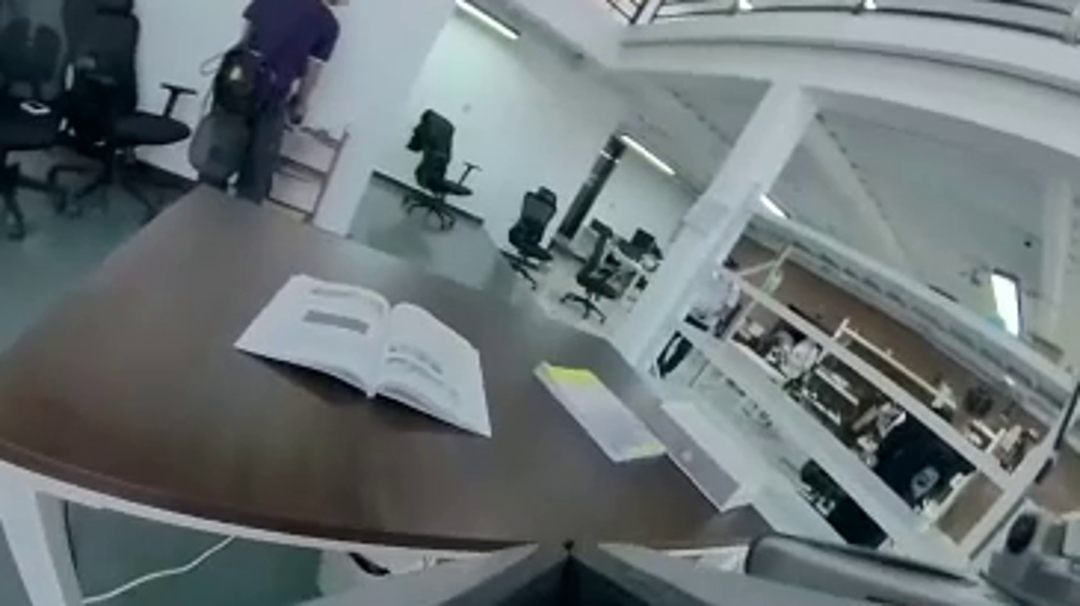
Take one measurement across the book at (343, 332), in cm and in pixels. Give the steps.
Physical size ≈ 36.2 cm
Edge pixels: (267, 306), (482, 382)
Apparent size = √((482 − 267)² + (382 − 306)²) = 228 px
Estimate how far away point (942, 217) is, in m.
3.222
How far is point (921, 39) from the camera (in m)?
1.763
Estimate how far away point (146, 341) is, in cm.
40.3
